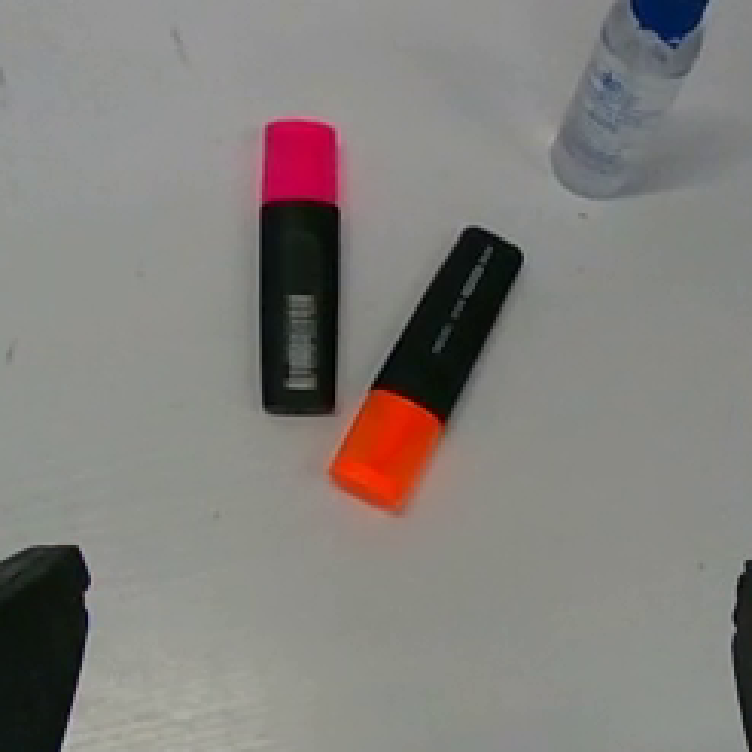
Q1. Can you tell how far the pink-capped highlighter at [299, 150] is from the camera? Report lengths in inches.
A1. 16 inches.

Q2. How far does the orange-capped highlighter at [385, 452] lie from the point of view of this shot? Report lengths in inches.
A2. 15 inches.

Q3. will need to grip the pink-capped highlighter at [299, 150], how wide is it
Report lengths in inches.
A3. 1 inch.

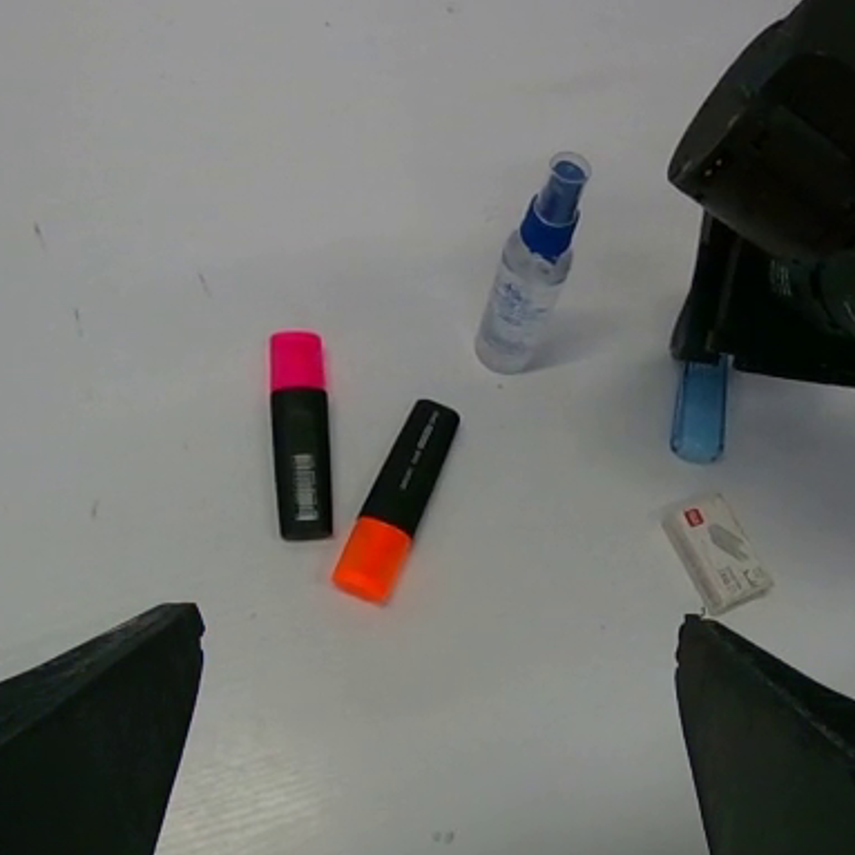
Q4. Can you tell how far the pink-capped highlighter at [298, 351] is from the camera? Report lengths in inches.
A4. 17 inches.

